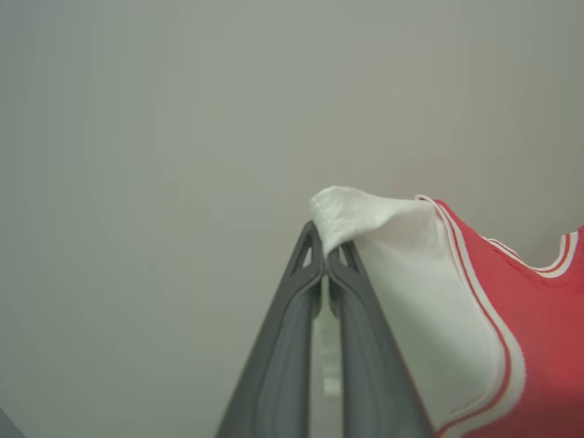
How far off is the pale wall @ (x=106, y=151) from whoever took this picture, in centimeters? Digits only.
34.1

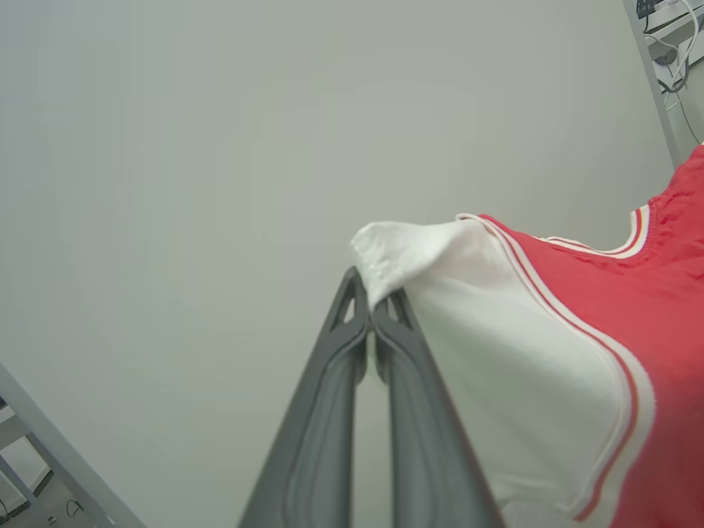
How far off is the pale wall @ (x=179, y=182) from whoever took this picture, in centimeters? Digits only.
47.5

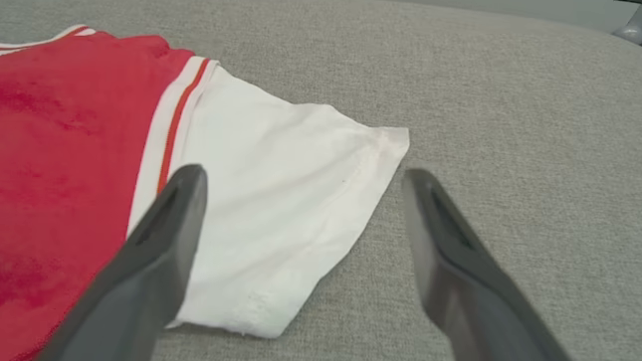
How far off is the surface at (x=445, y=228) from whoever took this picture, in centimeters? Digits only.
9.1

